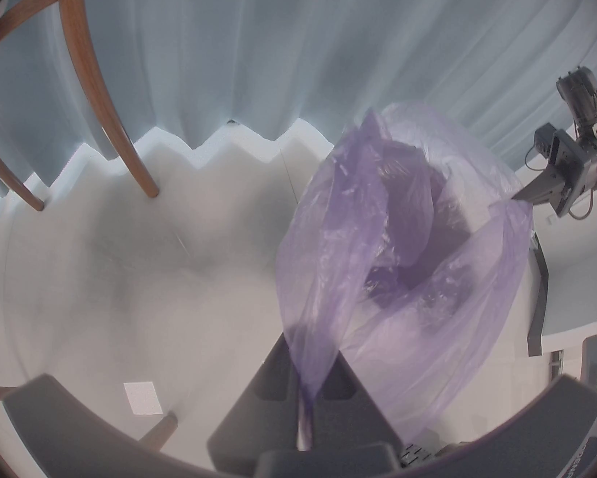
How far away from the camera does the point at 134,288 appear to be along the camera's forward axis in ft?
0.895

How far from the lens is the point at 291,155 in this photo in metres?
0.486

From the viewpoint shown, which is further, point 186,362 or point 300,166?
point 300,166

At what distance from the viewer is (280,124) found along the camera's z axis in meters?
0.394

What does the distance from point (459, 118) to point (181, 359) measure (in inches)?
41.73

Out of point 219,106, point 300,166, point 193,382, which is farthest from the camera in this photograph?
point 300,166

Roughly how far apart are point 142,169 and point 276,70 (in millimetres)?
316

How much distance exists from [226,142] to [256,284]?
14.45 inches

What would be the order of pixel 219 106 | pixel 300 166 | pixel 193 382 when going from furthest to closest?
pixel 300 166, pixel 219 106, pixel 193 382

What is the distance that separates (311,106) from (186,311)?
0.573 meters

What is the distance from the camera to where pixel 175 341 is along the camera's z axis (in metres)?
0.269

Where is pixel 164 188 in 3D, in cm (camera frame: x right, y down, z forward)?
(-29.2, -10.6, 34.4)

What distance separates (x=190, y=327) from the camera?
0.927 ft

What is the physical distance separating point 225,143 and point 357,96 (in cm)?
36.1

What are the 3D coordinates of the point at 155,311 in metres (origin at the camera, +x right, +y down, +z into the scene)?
(-0.254, 0.131, 0.271)

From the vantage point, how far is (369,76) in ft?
1.077

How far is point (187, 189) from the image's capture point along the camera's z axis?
0.361 meters

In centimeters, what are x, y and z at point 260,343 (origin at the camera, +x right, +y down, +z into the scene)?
(-6.9, 19.1, 31.2)

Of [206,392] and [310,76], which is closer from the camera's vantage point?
[206,392]

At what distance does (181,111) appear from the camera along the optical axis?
0.287 meters

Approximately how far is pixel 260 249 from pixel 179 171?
0.263 m

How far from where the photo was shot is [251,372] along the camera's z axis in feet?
0.973

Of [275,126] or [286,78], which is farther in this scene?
[275,126]
